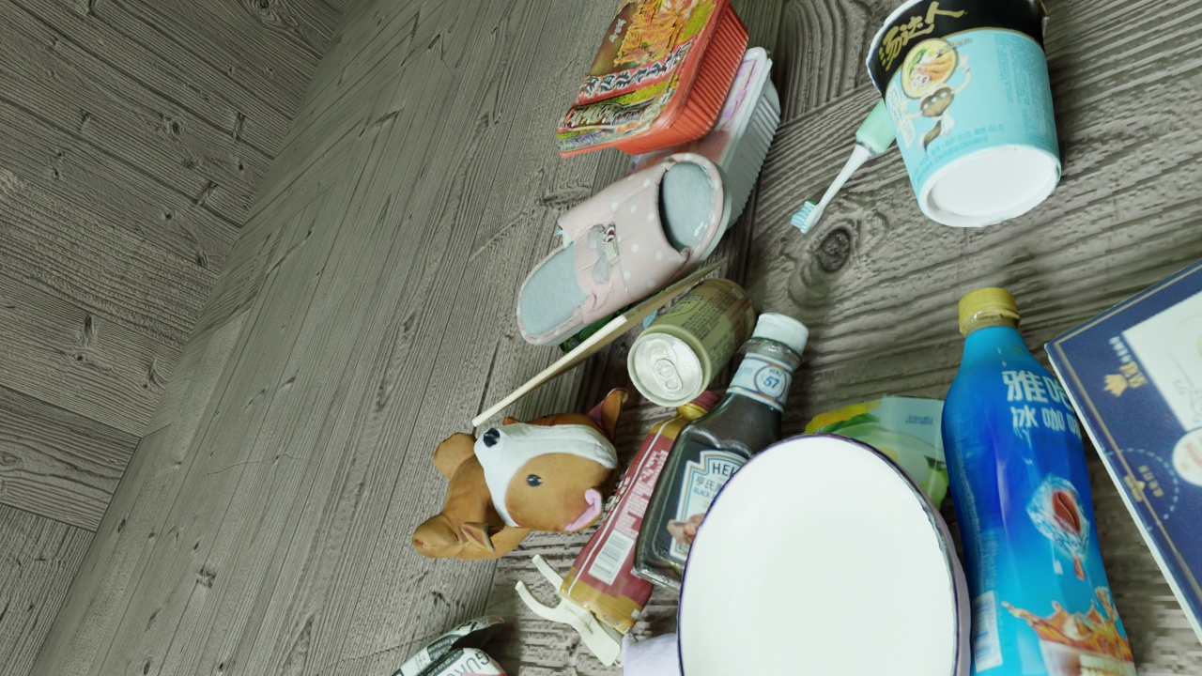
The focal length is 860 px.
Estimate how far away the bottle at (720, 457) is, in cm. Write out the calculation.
Endpoints: (804, 325), (637, 574)
Actual size ≈ 19.7 cm
Size in pixels = sqrt((804 - 637)^2 + (574 - 325)^2) = 300 px
Depth = focal length * actual size / size in pixels = 860 * 19.7 / 300 = 56.5 cm
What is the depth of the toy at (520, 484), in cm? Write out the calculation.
Endpoints: (414, 548), (625, 392)
Actual size ≈ 21.7 cm
Size in pixels = sqrt((625 - 414)^2 + (548 - 392)^2) = 262 px
Depth = focal length * actual size / size in pixels = 860 * 21.7 / 262 = 71.2 cm
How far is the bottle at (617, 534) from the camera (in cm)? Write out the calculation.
Endpoints: (717, 394), (592, 613)
Actual size ≈ 17.8 cm
Size in pixels = sqrt((717 - 592)^2 + (613 - 394)^2) = 252 px
Depth = focal length * actual size / size in pixels = 860 * 17.8 / 252 = 60.7 cm
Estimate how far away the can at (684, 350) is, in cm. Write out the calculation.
Endpoints: (639, 393), (743, 289)
Actual size ≈ 10.6 cm
Size in pixels = sqrt((743 - 639)^2 + (393 - 289)^2) = 147 px
Depth = focal length * actual size / size in pixels = 860 * 10.6 / 147 = 62.0 cm
